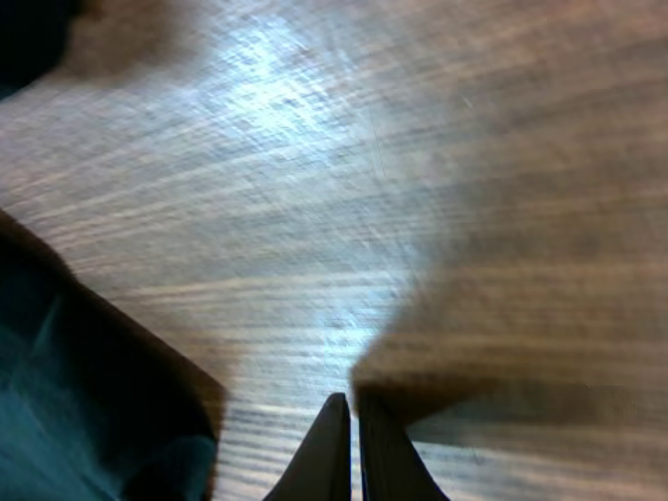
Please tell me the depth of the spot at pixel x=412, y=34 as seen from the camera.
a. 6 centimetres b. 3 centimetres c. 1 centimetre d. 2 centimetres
a
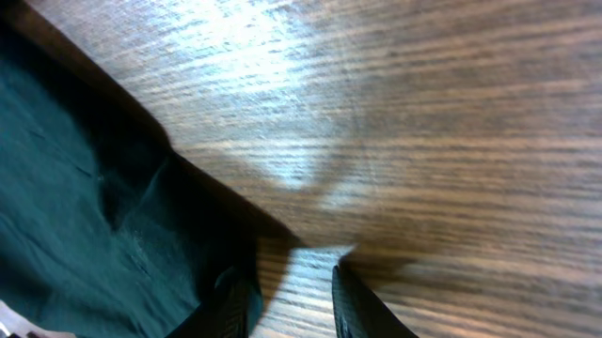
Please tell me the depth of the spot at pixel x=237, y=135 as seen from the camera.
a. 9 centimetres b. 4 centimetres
a
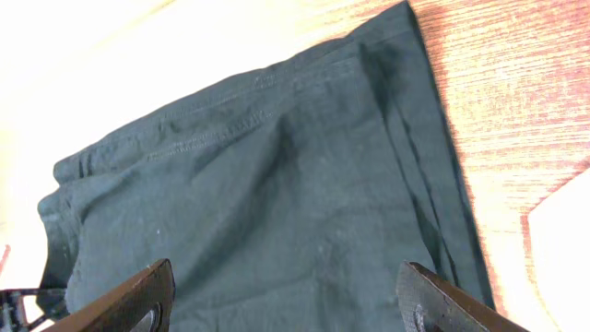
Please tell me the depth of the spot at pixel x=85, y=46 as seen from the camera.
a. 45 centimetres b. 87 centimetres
a
